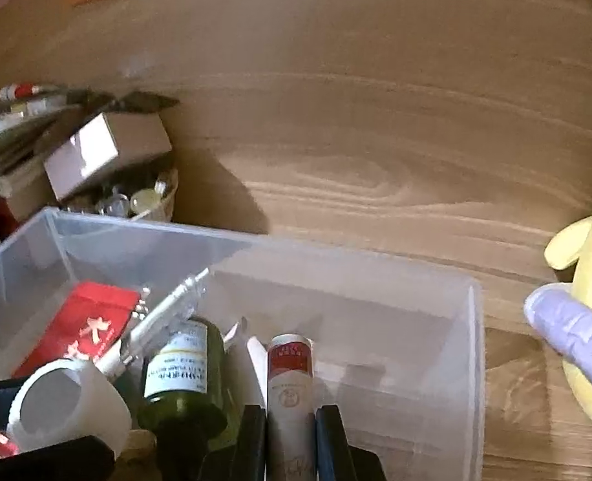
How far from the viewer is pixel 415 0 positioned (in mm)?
207

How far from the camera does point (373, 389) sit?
0.201 meters

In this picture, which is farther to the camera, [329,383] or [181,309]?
[329,383]

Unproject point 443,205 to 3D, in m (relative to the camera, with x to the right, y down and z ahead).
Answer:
(0.105, -0.028, 0.274)

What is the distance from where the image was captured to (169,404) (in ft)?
0.484

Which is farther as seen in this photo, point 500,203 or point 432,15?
point 500,203

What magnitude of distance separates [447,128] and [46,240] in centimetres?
27.1

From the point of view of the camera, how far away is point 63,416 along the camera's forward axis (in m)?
0.104

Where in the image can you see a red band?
[291, 357]

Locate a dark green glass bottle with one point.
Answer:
(183,390)

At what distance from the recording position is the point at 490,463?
6.26 inches

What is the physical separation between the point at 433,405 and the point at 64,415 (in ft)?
0.556

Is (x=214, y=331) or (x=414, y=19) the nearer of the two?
(x=214, y=331)

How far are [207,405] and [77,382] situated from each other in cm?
6.1

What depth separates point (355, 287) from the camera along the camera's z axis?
0.184m

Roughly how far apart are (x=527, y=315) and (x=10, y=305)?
0.310 m

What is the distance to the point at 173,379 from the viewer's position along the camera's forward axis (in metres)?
0.154

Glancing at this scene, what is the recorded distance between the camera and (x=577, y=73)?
191 mm

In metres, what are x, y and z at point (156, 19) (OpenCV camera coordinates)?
(-0.101, -0.173, 0.256)
